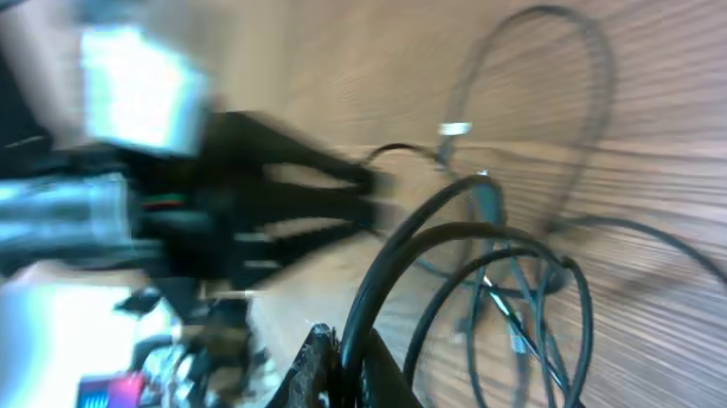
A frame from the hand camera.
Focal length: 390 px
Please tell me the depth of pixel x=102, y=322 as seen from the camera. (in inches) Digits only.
130.5

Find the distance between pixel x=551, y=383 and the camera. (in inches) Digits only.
9.8

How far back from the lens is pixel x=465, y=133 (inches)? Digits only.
13.9

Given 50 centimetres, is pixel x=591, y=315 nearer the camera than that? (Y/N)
Y

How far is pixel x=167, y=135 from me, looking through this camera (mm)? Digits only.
131

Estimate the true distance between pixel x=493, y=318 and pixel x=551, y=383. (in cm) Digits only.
6.2

